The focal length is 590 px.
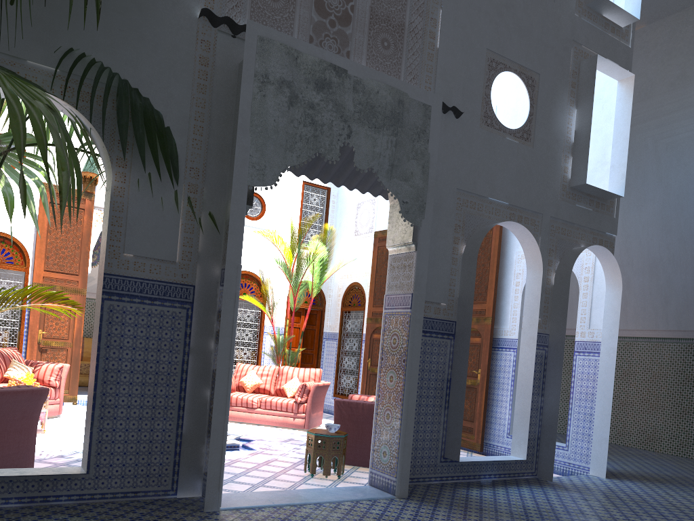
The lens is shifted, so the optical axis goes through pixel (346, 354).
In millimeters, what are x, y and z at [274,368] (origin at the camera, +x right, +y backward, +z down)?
(-886, -7284, 176)

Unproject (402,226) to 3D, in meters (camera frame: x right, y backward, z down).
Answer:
(0.33, -3.58, -0.77)

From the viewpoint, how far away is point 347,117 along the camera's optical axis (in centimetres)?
319

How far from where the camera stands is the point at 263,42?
2.91 meters

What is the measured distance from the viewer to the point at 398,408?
3.53 meters

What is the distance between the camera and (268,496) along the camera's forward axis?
3248mm

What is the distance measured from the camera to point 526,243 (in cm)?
430

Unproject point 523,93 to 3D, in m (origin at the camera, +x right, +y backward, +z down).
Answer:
(1.77, -5.94, -2.61)

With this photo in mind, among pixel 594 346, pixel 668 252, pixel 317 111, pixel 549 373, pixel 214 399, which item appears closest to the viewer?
pixel 214 399

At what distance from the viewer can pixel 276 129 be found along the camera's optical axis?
296cm

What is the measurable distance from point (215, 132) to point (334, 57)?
2.43 ft

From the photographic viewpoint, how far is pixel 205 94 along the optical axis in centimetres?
307

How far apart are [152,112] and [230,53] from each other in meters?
0.59

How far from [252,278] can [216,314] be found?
5.16 meters

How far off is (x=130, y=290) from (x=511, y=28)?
3237 millimetres

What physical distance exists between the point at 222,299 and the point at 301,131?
3.18ft

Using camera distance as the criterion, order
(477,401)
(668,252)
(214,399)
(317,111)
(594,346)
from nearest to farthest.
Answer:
1. (214,399)
2. (317,111)
3. (594,346)
4. (477,401)
5. (668,252)

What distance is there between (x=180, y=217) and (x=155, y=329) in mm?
585

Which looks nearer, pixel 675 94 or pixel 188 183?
pixel 188 183

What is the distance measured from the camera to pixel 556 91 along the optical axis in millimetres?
4464

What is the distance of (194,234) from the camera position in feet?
10.1

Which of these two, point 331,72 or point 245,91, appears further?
point 331,72

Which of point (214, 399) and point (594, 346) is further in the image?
point (594, 346)
